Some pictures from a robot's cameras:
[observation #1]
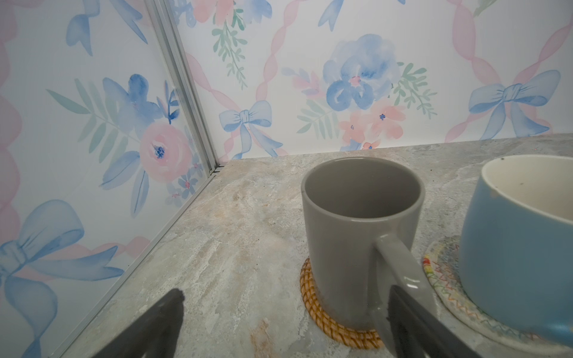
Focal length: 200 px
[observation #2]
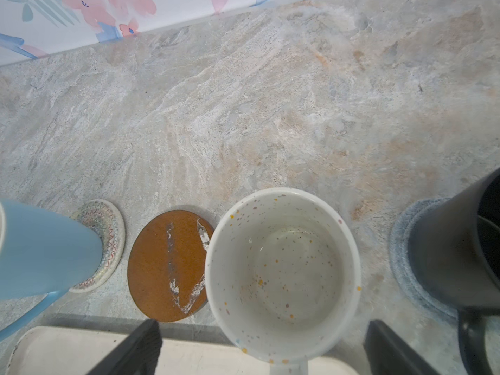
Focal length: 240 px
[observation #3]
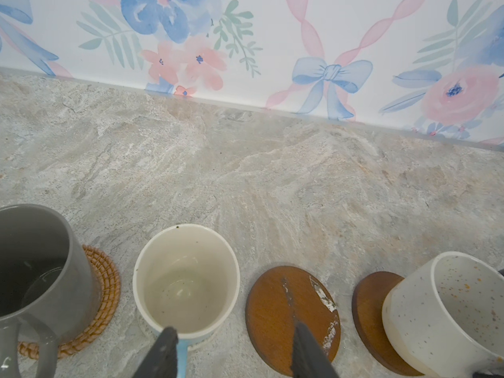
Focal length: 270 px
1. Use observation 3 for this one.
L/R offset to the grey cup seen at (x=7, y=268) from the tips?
Left: 19.2 centimeters
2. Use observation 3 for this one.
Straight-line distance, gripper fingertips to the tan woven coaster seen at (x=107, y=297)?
24.3 centimeters
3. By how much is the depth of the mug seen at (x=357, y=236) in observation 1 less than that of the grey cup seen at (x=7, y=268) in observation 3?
12.0 centimeters
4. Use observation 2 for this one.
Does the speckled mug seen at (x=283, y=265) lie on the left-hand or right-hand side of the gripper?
Right
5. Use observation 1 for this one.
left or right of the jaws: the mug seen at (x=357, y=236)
Right
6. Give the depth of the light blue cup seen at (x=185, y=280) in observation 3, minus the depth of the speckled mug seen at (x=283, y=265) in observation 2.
8.3 centimeters
